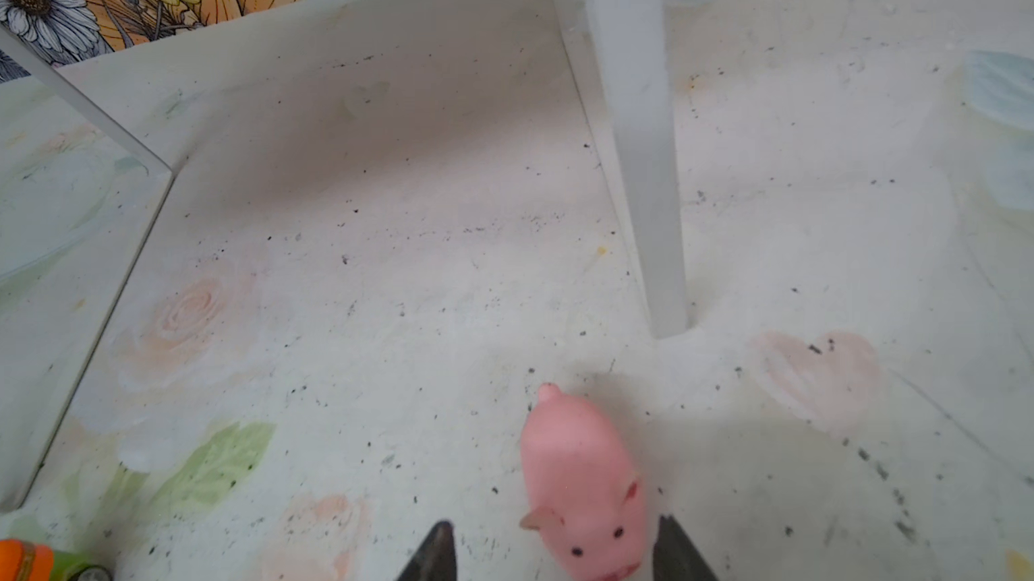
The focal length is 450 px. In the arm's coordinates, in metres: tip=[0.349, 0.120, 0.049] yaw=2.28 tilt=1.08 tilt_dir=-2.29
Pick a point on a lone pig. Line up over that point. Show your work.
Lone pig: pixel (580, 503)
Going straight down, the gripper lands at: (572, 556)
Error right in the picture ≈ 0.003 m
Error up in the picture ≈ 0.011 m
Picture right, in the arm's axes = (cos(yaw), sin(yaw)) = (cos(2.28), sin(2.28)) = (-0.651, 0.759)
Picture up, in the arm's axes = (-sin(yaw), cos(yaw)) = (-0.759, -0.651)
Move = error right · picture right + error up · picture up = 0.003 · (-0.651, 0.759) + 0.011 · (-0.759, -0.651) = (-0.010, -0.005) m
Target = tip + move = (0.349, 0.120) + (-0.010, -0.005) = (0.339, 0.115) m
Distance to move = √((-0.010)² + (-0.005)²) = 0.011 m
Already lined up (within 0.02 m)? 0.011 < 0.02, so yes
